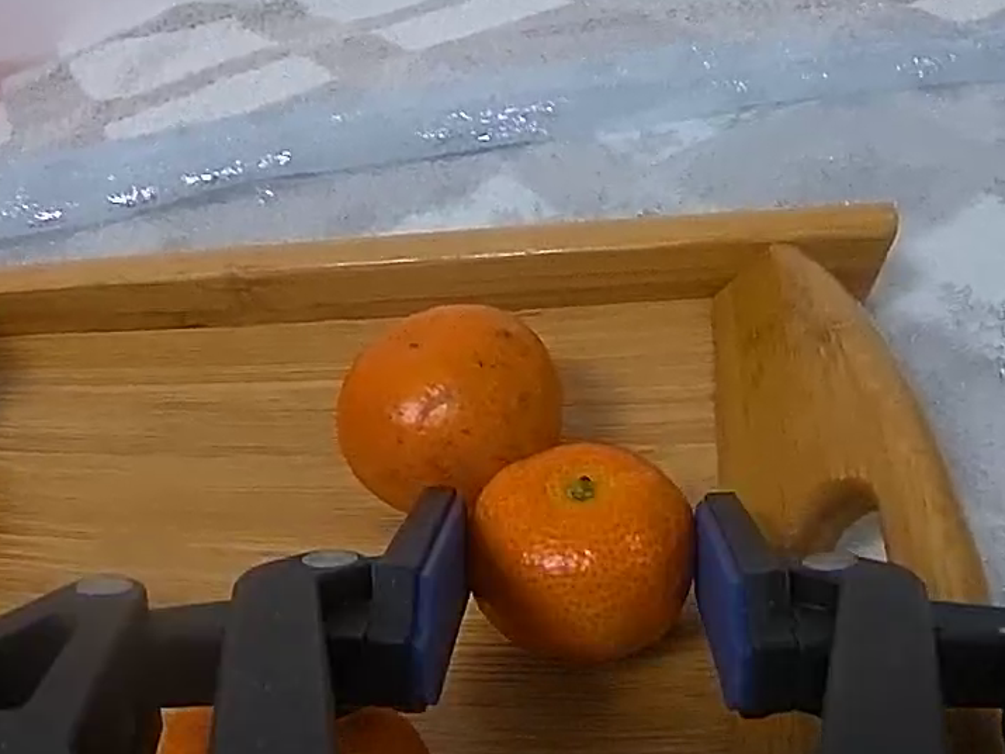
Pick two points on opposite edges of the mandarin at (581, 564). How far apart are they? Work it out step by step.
Physical span ≈ 3.1 cm
Edge pixels: (581, 443), (581, 661)
Apparent span = 661 - 443 = 218 px
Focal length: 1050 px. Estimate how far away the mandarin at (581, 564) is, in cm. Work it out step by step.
Distance = focal length × physical span / apparent span = 1050 × 3.1 / 218 = 14.9 cm
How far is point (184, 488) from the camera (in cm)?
21.4
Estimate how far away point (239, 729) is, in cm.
6.7
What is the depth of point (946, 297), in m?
0.25
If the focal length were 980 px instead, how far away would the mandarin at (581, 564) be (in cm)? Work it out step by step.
Distance = focal length × physical span / apparent span = 980 × 3.1 / 218 = 13.9 cm
